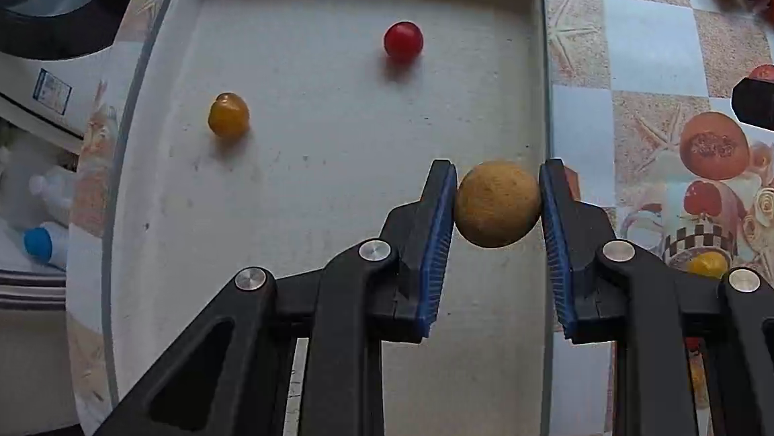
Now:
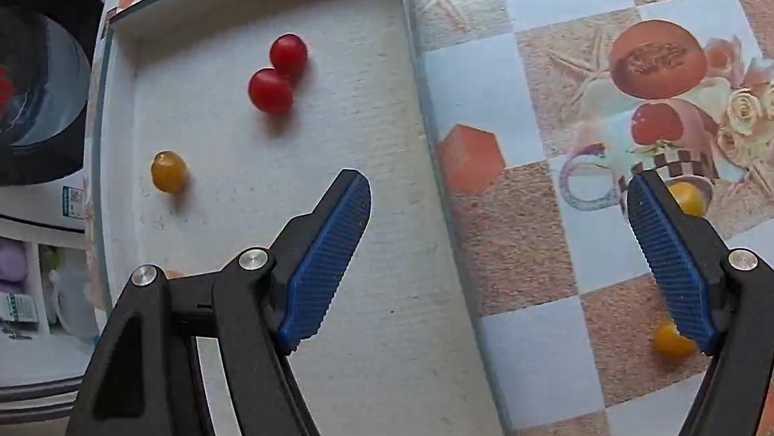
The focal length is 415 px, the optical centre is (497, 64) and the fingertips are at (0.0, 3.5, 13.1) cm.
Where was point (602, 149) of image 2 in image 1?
[659, 209]
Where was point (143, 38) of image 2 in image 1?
out of view
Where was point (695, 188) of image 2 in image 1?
[723, 259]
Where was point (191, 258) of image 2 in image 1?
[229, 211]
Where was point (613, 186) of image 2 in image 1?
[660, 242]
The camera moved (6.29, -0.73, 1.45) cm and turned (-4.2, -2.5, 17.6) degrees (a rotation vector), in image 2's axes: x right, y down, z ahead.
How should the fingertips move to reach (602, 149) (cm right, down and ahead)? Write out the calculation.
Same point in image 1: (659, 209)
Lens distortion: too large to triangulate
Depth ≈ 18.2 cm
Right of the camera ≈ 4.8 cm
Down from the camera ≈ 3.8 cm
Offset = (right, down, depth) - fingertips = (4.8, 3.8, 18.2) - (0.0, 3.5, 13.1) = (4.8, 0.3, 5.1) cm
Would closing now pinch that exact spot? no
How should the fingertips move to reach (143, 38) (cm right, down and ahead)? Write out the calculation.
Same point in image 1: out of view, so can't triangulate
Depth ≈ 20.4 cm
Right of the camera ≈ -24.0 cm
Down from the camera ≈ -1.8 cm
Offset = (right, down, depth) - fingertips = (-24.0, -1.8, 20.4) - (0.0, 3.5, 13.1) = (-24.0, -5.3, 7.3) cm
Would closing now pinch that exact spot? no
